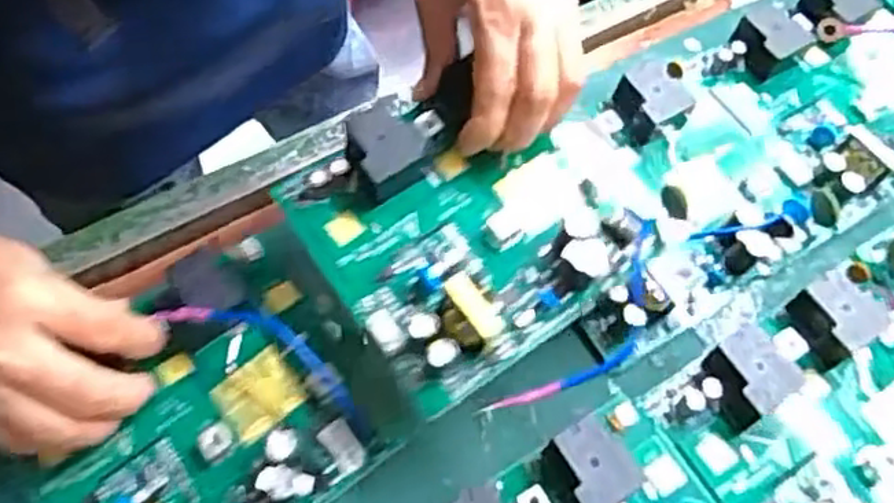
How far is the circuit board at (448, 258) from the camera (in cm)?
33.6
